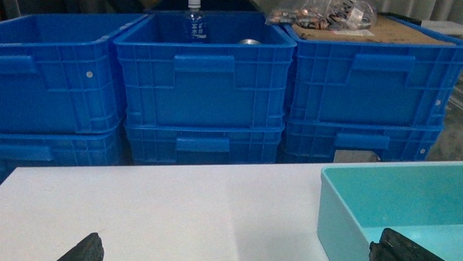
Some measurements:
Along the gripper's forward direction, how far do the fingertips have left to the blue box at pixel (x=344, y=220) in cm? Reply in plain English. Approx. 19.6 centimetres.
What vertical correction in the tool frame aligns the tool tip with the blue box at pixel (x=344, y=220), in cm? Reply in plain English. The gripper's vertical error to the blue box at pixel (x=344, y=220), expressed in its own frame, is 16.2 centimetres down.
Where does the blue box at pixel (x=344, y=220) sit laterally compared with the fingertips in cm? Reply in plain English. 13.2 centimetres right to line up with the blue box at pixel (x=344, y=220).
